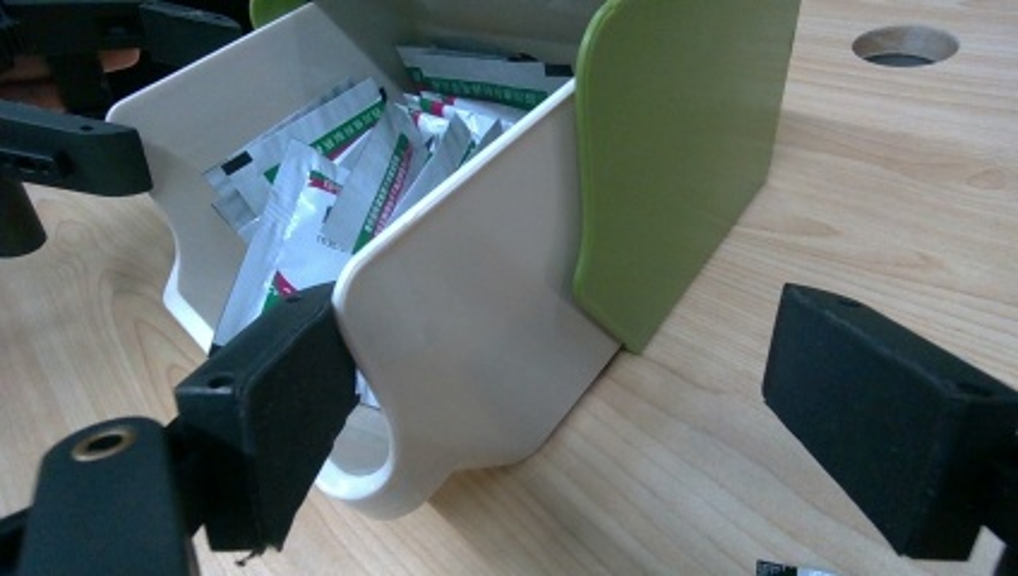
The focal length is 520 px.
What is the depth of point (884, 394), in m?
0.071
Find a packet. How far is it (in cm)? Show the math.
Location: (515, 82)
Edges: (478, 99), (484, 57)
Size in the image = sqrt((484 - 478)^2 + (99 - 57)^2) = 42 px
Actual size ≈ 1.6 cm
Depth = focal length * actual size / size in the image = 520 * 1.6 / 42 = 19.8 cm
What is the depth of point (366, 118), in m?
0.207
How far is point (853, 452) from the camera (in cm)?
7.7
